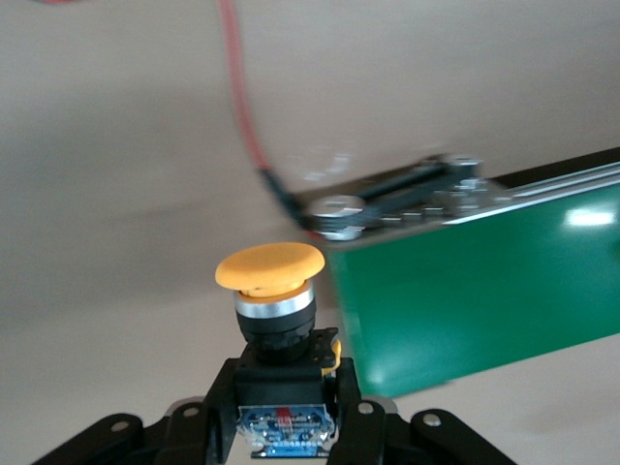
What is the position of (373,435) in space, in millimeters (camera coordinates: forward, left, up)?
(99, -16, -53)

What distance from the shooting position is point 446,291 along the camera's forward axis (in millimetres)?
268

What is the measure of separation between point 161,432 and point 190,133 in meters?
0.198

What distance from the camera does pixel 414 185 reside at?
0.843 ft

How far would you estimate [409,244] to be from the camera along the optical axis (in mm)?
245

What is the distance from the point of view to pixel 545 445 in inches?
20.52

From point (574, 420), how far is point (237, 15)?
0.623 metres

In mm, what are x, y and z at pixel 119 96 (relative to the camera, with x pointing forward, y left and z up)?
(240, 125, 90)

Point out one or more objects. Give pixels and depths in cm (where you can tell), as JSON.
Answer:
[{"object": "yellow-capped button", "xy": [276, 321], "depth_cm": 12.7}, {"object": "dark-green conveyor belt", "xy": [484, 281], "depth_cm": 27.0}, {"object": "red wire", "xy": [243, 97]}]

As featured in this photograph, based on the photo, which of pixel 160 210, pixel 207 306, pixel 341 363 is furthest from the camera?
pixel 207 306

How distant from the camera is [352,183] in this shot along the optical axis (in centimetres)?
29.4

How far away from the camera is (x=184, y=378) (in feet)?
1.158

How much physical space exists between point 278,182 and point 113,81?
12.5cm

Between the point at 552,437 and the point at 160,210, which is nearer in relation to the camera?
the point at 160,210

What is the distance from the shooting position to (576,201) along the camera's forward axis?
254mm

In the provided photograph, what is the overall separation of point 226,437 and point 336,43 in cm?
23.5

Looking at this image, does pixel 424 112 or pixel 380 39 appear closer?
pixel 380 39

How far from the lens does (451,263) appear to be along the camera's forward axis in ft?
0.847
